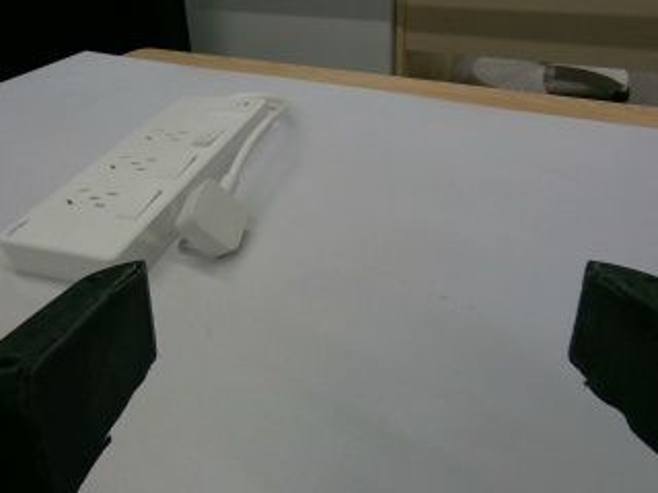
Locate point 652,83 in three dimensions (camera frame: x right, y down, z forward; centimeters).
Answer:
(126.1, -63.7, 175.2)

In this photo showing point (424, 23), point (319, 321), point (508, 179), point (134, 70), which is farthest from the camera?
point (424, 23)

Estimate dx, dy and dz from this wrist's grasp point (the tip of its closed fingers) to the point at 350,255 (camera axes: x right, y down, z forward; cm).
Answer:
(0.6, -0.1, 14.2)

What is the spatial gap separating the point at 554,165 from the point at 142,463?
0.994ft

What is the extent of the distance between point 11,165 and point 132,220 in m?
0.210

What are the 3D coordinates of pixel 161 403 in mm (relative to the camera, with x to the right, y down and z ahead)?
(-72, 67, 189)

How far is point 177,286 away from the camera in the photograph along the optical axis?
246mm

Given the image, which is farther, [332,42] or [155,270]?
[332,42]

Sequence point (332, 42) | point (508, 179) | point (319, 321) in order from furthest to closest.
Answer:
point (332, 42) > point (508, 179) > point (319, 321)

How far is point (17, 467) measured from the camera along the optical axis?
0.059m

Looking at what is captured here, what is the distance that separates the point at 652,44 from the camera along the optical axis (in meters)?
1.158

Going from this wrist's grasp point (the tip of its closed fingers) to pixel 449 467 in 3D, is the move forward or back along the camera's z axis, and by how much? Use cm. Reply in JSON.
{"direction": "forward", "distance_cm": 4.8}

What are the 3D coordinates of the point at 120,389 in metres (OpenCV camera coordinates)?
(-0.037, 0.025, 0.077)

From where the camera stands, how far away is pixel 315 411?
0.596 feet

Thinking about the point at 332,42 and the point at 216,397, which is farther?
the point at 332,42

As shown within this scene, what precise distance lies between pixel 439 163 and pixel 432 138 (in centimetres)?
3.9

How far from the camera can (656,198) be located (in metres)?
0.275

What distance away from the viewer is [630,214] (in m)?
0.265

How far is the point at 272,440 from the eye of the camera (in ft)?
0.570

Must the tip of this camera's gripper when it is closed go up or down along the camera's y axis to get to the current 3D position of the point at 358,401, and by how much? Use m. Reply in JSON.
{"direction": "down", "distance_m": 0.057}

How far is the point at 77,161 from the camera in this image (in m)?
0.374

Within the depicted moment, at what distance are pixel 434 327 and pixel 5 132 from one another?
461mm

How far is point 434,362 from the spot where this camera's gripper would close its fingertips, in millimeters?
102

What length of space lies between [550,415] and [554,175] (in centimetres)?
18.5

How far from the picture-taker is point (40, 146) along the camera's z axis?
0.401m

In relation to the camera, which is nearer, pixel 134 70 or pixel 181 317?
pixel 181 317

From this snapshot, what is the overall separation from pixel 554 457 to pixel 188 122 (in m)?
0.329
